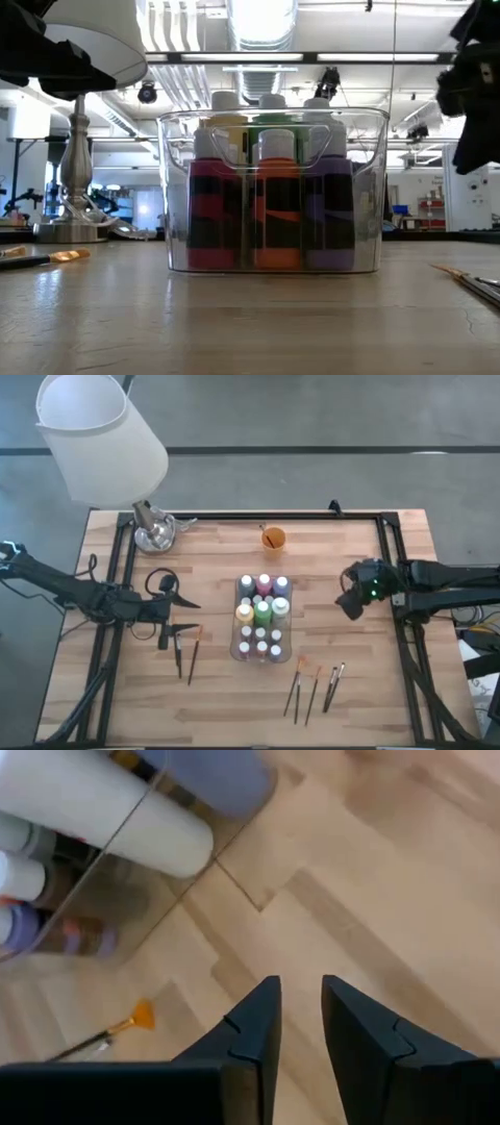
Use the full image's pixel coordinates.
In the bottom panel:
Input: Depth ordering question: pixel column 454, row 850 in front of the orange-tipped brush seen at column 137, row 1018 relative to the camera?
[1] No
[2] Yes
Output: 2
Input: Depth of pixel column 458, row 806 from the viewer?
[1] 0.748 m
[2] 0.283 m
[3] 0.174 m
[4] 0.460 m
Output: 3
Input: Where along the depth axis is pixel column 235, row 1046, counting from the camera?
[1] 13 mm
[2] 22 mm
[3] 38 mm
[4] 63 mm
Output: 4
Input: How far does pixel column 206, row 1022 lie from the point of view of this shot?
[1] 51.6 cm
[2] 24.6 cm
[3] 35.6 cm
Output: 2
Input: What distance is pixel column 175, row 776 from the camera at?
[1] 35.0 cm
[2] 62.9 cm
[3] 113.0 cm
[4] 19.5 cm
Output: 4
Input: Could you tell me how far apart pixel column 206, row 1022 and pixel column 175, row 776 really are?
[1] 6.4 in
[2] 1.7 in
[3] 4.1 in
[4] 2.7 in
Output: 1
